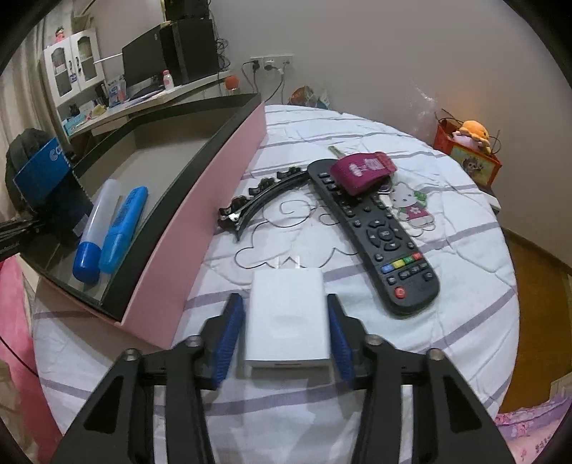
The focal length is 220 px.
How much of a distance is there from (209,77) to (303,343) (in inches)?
47.93

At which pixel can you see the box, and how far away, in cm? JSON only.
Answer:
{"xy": [200, 222], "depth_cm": 14.1}

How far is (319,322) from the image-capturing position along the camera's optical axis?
9.7cm

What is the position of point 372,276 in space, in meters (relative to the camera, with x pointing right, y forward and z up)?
(0.056, 0.129, -0.020)

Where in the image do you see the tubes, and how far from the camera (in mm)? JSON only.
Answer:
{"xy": [124, 231], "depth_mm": 149}

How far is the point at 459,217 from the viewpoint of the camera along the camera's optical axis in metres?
0.156

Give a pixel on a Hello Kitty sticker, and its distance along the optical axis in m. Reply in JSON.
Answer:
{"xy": [410, 208], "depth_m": 0.166}

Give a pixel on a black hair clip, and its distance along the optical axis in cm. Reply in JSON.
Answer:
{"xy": [257, 203], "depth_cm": 17.2}

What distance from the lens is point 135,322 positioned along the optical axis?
0.081m

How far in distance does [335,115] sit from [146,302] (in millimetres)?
368

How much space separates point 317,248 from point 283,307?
2.29 inches

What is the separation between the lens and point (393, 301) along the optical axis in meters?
0.110

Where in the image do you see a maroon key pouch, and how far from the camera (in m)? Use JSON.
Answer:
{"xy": [362, 170], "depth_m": 0.146}

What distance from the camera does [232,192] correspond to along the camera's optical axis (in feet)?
0.621

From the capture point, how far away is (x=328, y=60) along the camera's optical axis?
765mm

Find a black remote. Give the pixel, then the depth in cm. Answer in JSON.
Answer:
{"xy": [371, 232], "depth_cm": 13.8}

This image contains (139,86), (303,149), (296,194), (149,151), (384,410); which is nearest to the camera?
(384,410)

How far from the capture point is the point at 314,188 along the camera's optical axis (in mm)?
190

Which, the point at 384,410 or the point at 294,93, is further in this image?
the point at 294,93

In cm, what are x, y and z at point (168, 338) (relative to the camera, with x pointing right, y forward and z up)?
(-6.5, 10.6, -5.4)

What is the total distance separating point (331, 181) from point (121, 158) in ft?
1.069

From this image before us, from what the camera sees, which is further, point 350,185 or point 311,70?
point 311,70

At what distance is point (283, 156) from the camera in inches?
9.08
